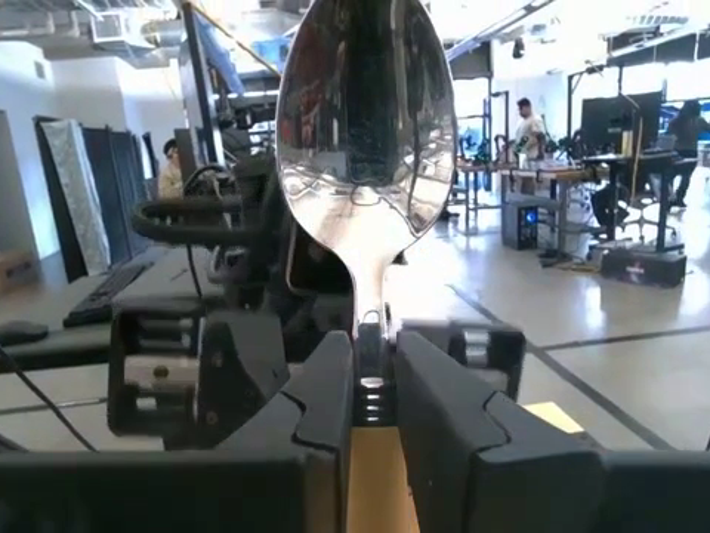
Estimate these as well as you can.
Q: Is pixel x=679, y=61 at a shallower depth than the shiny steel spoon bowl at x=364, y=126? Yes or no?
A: no
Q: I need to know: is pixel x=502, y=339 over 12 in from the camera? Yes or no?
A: no
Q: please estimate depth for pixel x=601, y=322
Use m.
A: Its depth is about 3.177 m.
